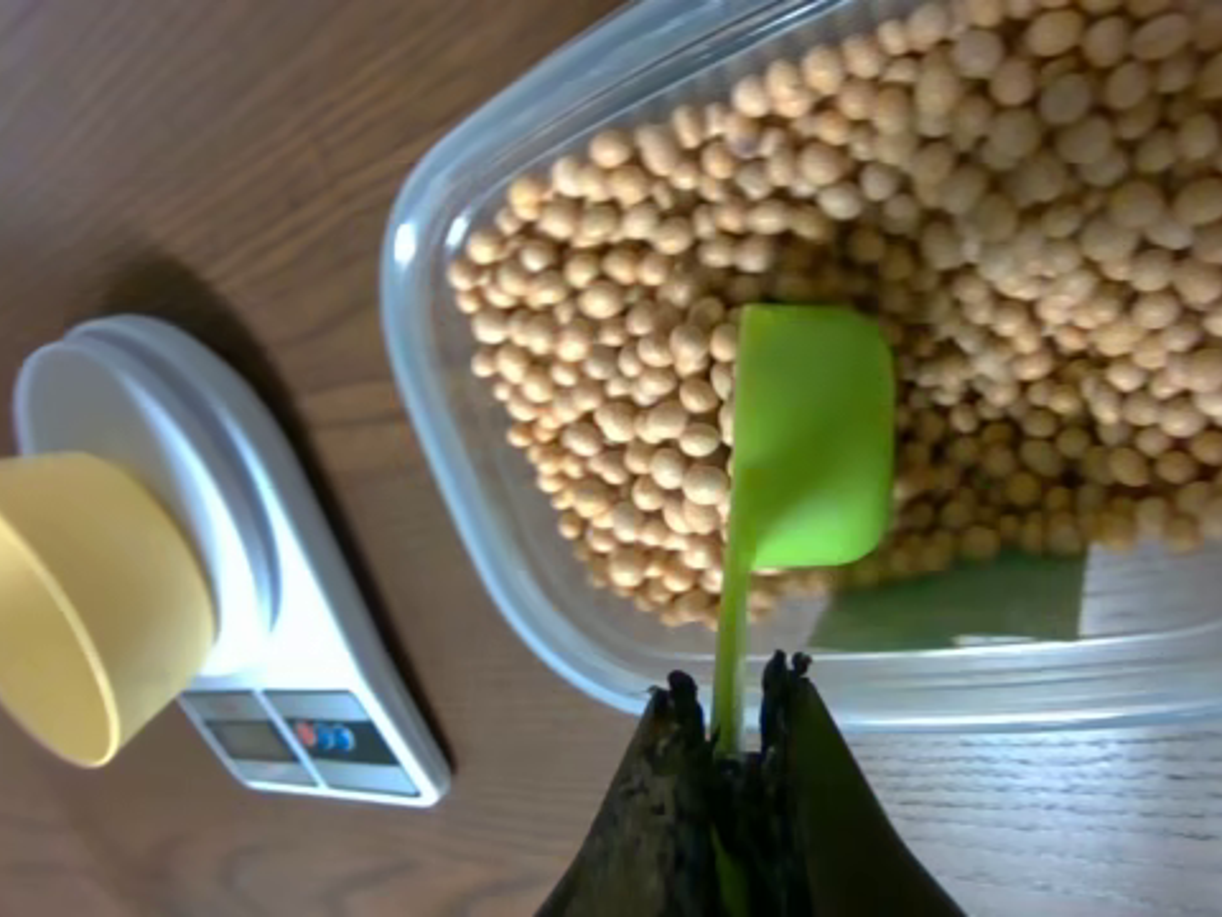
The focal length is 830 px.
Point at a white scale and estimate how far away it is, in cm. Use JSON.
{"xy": [131, 396], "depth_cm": 28.3}
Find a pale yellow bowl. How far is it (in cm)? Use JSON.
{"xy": [57, 564], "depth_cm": 25.6}
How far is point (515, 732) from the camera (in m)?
0.310
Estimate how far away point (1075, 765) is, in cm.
20.6
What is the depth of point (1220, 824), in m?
0.193
